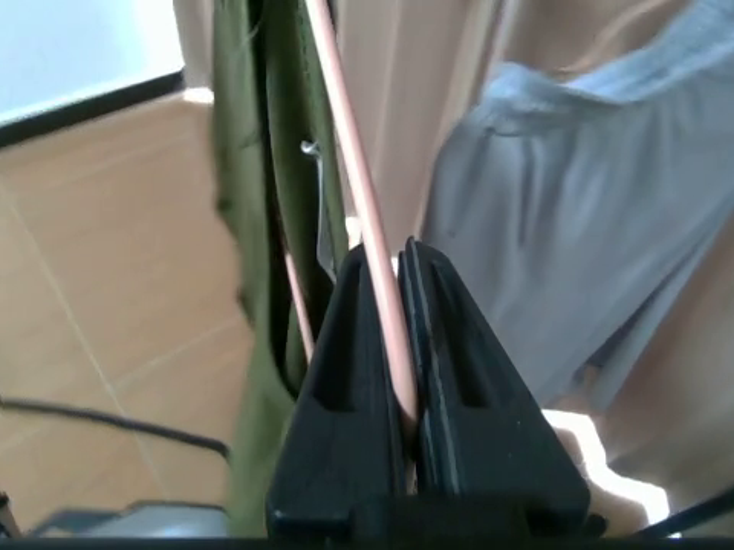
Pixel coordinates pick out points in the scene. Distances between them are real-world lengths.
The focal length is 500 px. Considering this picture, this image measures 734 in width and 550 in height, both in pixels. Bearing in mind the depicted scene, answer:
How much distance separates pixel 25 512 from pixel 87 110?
1500 millimetres

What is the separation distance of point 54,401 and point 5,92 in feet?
4.075

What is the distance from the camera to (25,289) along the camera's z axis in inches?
56.17

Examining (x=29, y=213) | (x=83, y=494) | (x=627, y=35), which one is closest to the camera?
(x=627, y=35)

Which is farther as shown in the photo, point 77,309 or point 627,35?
point 77,309

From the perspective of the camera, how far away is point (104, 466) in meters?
1.132

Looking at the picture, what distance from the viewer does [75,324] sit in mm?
1360

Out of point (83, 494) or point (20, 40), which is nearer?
point (83, 494)

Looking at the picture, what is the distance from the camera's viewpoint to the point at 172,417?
1213 mm

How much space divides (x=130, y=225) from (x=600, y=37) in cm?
143.4

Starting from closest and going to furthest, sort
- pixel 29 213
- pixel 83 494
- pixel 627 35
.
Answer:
1. pixel 627 35
2. pixel 83 494
3. pixel 29 213

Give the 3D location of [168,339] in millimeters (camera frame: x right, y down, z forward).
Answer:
(-544, 177, 1344)

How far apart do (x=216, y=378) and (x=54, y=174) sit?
1045mm

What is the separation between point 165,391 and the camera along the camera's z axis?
125.4cm

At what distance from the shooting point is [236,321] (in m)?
1.380

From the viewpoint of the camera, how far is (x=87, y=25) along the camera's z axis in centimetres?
177.5

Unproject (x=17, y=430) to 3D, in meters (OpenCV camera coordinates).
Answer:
(-0.849, 0.377, 1.173)

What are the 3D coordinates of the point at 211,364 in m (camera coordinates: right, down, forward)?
(-0.413, 0.236, 1.303)

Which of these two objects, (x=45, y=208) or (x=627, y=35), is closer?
(x=627, y=35)

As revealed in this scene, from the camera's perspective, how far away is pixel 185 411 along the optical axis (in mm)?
1225

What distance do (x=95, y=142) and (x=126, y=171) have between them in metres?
0.226

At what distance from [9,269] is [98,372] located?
503mm

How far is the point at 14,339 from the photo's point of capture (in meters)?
1.326
